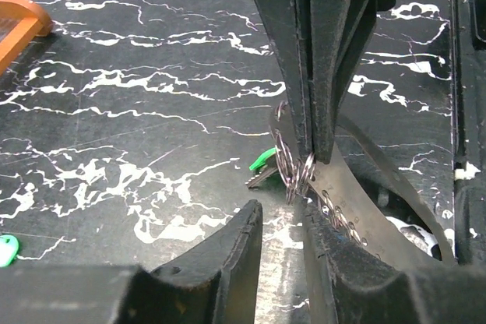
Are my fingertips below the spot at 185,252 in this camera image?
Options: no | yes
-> no
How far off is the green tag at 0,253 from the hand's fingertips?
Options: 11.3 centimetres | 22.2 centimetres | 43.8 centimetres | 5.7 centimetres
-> 22.2 centimetres
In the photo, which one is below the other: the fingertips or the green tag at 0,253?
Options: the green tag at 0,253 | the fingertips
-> the green tag at 0,253
